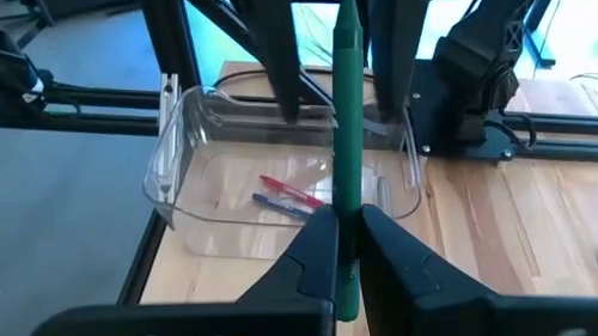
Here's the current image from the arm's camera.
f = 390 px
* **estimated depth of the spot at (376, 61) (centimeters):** 10.8
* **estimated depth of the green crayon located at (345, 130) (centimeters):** 10.0
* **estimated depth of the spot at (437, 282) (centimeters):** 6.4
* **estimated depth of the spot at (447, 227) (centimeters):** 44.3
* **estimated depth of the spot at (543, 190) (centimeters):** 47.8
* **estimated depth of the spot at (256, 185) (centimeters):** 48.2
